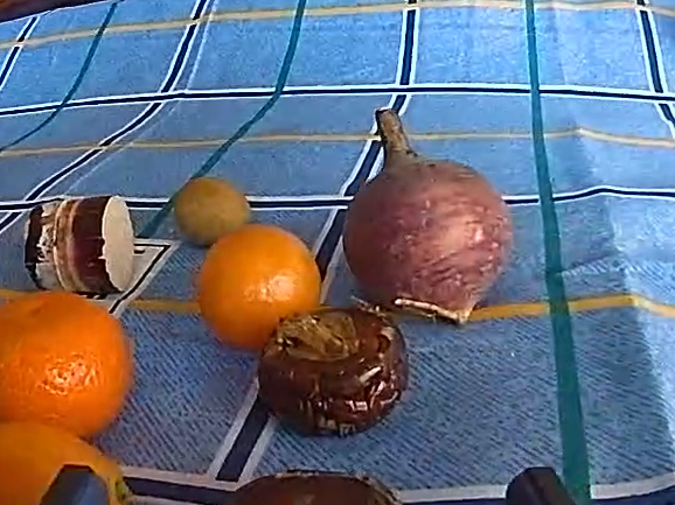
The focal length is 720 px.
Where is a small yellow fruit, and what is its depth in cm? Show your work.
Pixel: (213, 210)
Edges: (178, 226), (240, 191)
Span in the image = sqrt((240 - 178)^2 + (226 - 191)^2) = 71 px
Actual span ≈ 2.6 cm
Depth = focal length * actual span / span in the image = 720 * 2.6 / 71 = 26.4 cm
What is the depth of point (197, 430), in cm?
18.0
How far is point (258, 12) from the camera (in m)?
0.47
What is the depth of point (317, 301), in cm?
20.0
